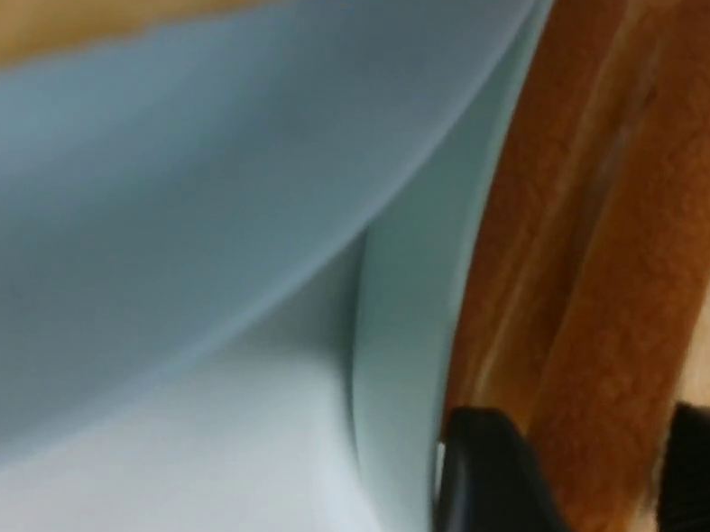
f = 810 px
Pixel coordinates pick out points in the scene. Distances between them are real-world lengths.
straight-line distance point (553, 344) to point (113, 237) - 7.3 centimeters
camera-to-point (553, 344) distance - 12.1 centimeters
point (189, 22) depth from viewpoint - 7.2 centimeters
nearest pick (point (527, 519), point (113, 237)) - Point (113, 237)
